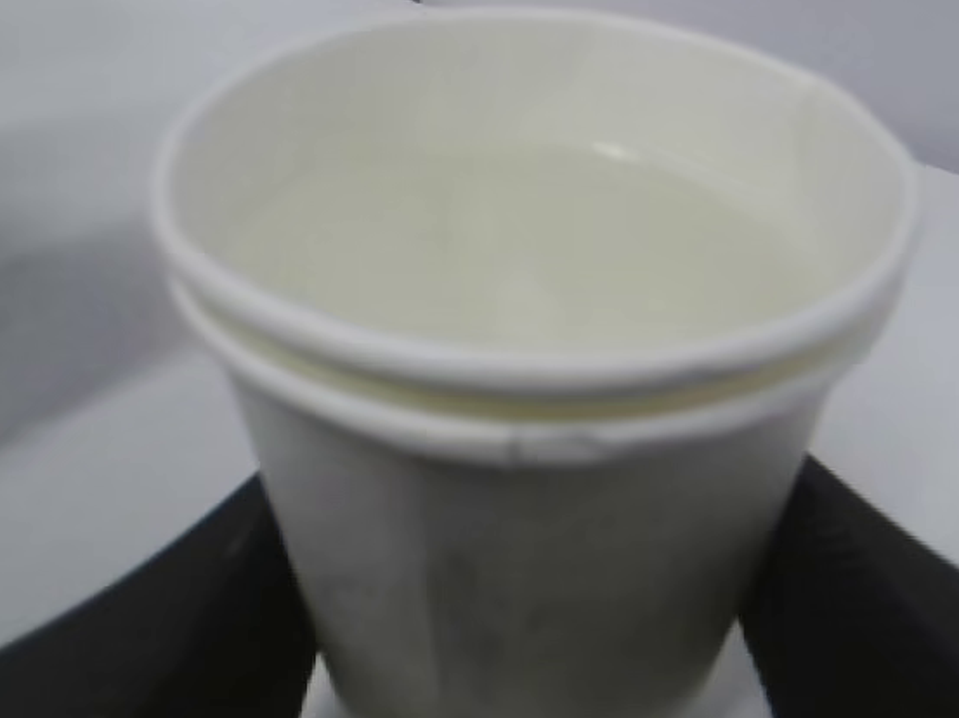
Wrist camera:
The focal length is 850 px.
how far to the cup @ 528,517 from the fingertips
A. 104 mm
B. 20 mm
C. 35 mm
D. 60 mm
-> D. 60 mm
